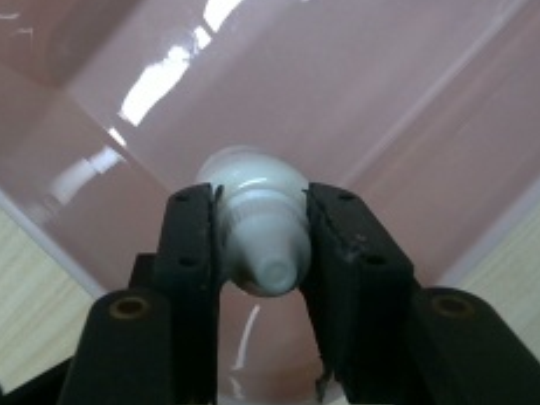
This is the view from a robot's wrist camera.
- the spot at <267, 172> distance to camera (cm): 11.0
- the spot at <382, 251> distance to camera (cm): 8.1
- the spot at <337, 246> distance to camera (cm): 8.5
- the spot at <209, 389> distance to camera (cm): 7.6
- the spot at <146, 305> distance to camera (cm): 6.9
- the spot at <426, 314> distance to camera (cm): 7.0
